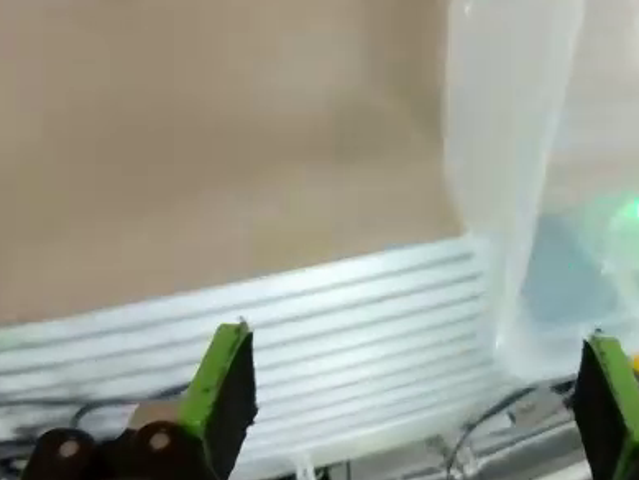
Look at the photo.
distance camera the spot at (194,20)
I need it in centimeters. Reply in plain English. The distance from the camera to the spot at (194,20) is 19.9 cm.
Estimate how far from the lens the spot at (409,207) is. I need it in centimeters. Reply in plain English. Relative to the camera, the spot at (409,207) sits at a depth of 28.0 cm.
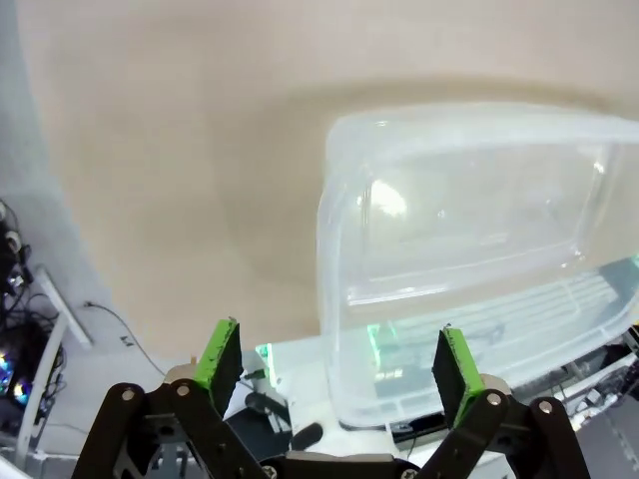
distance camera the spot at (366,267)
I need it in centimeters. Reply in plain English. The distance from the camera to the spot at (366,267) is 28.6 cm.
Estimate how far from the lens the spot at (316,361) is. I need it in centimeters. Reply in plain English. Relative to the camera, the spot at (316,361) sits at a depth of 41.8 cm.
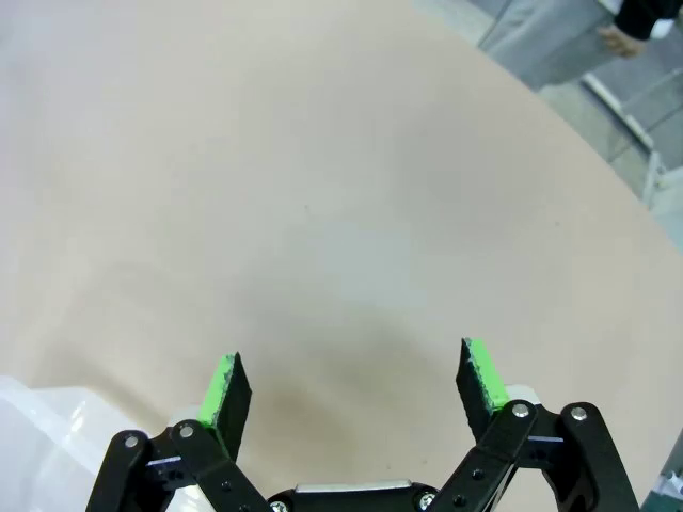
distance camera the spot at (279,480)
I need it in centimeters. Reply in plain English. The distance from the camera to the spot at (279,480) is 22.9 cm.
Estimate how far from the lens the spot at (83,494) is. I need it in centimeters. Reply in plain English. Relative to the camera, the spot at (83,494) sits at a depth of 20.7 cm.
